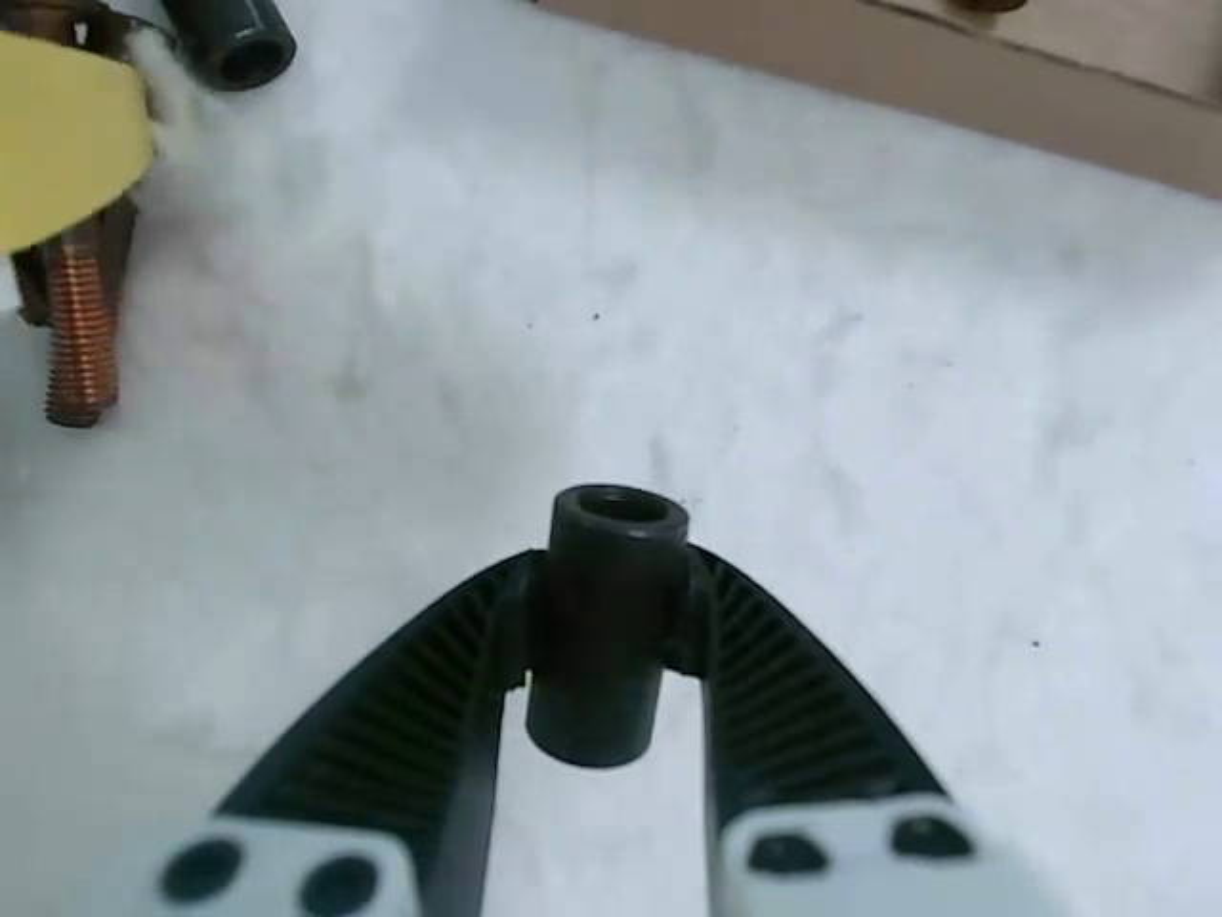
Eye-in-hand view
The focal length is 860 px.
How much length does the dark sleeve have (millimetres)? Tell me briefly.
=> 40 millimetres or so.
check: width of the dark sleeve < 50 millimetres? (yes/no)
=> yes
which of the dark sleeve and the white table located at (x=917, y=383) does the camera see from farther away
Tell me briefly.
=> The white table, I'd say.
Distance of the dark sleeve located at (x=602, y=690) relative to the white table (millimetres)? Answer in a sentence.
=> I get 94 millimetres.
